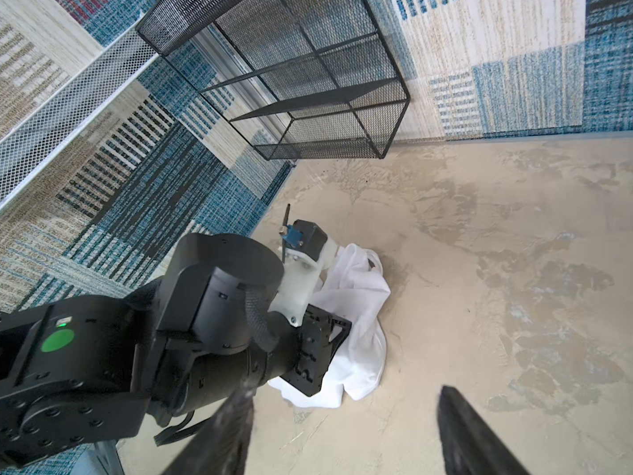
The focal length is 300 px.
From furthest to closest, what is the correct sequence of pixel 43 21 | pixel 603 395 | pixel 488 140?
pixel 43 21 → pixel 488 140 → pixel 603 395

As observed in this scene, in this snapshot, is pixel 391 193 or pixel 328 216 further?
pixel 328 216

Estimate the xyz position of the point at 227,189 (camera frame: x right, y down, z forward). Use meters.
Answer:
(-0.214, -0.110, 0.763)

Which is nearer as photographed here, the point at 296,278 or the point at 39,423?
the point at 39,423

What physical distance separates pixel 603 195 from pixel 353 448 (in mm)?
394

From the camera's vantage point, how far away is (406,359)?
13.87 inches

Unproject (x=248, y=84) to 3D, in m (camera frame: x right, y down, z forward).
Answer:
(-0.152, -0.330, 0.705)

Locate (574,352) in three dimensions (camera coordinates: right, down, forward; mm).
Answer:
(243, 101, 260)

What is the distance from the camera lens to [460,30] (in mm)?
382

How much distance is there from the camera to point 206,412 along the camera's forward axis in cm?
50.7

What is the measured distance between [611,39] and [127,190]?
0.778 m

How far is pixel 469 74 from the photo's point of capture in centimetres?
41.9

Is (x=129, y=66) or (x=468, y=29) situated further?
(x=129, y=66)

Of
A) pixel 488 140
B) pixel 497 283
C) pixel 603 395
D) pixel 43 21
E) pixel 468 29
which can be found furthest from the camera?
pixel 43 21

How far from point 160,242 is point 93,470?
1.273 ft

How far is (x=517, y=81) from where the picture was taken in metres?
0.386

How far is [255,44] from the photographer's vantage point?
1.938 feet

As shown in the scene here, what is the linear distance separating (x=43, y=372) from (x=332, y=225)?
441 mm

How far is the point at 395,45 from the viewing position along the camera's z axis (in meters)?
0.450

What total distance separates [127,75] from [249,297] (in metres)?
0.542

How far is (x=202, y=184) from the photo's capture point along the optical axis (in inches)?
28.38

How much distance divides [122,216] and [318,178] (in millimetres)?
401

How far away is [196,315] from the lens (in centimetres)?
20.3
